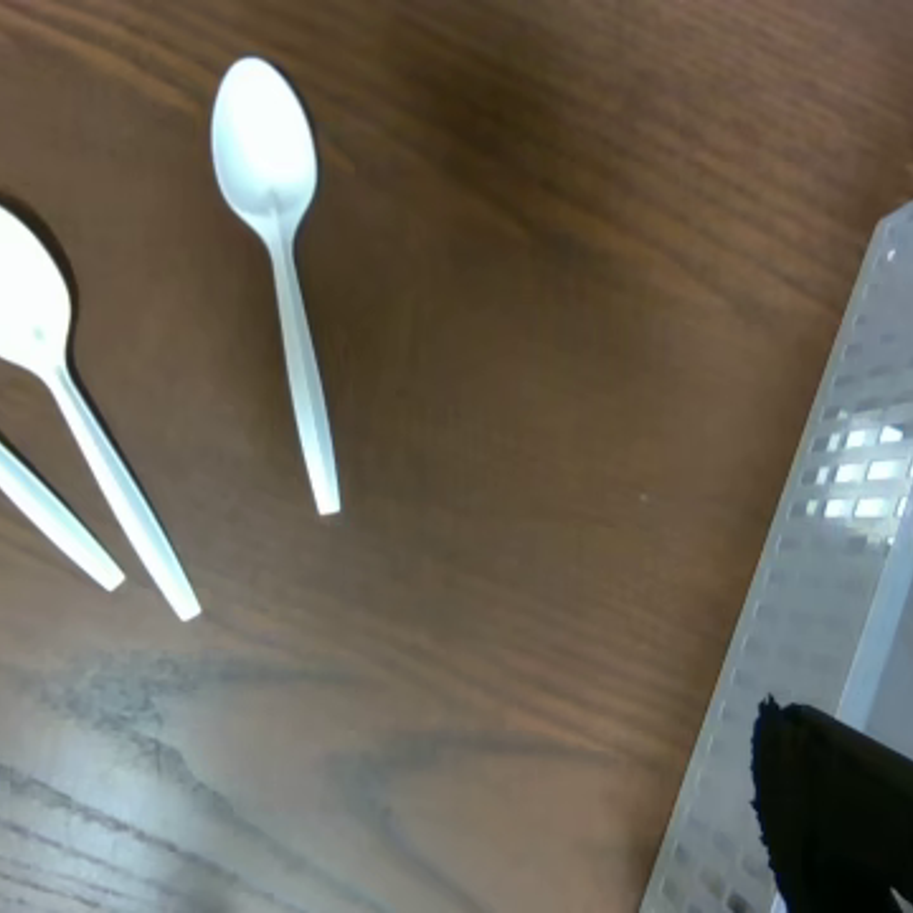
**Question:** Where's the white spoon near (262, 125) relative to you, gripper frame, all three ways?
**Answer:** 36 mm to the left, then 49 mm up, then 256 mm forward

